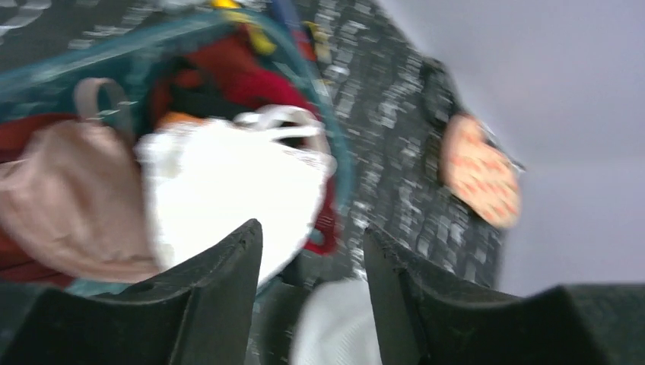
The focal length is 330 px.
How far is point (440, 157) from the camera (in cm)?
68.8
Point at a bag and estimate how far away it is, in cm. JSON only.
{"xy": [224, 176], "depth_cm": 24.0}
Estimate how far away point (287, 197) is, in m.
0.267
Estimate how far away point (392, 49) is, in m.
0.606
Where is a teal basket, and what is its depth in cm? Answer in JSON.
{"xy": [126, 58], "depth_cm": 28.1}
